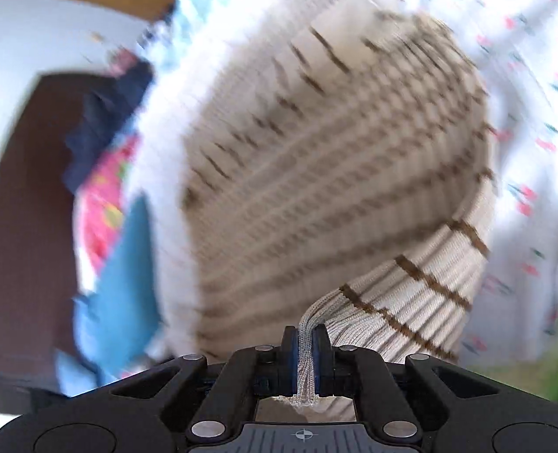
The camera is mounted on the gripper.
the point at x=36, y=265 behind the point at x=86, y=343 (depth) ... 28 centimeters
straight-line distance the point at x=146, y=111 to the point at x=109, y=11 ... 192 centimeters
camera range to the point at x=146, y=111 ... 88 centimeters
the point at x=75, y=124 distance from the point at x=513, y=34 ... 156 centimeters
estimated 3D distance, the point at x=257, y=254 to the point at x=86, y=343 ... 63 centimeters
